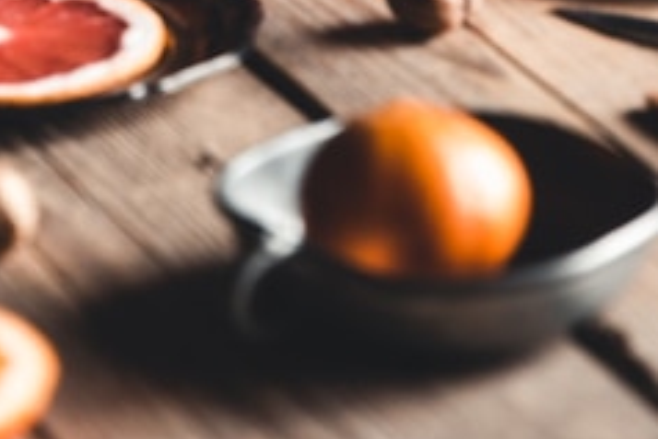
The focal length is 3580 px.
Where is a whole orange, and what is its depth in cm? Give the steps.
Position in the image: (418, 194)
Edge pixels: (302, 189), (532, 197)
Span in pixels = sqrt((532 - 302)**2 + (197 - 189)**2) = 230 px
Physical span ~ 5.4 cm
Depth = focal length * physical span / span in pixels = 3580 * 5.4 / 230 = 84.1 cm
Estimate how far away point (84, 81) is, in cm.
95.0
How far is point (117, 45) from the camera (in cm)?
96.8
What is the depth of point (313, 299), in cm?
84.4
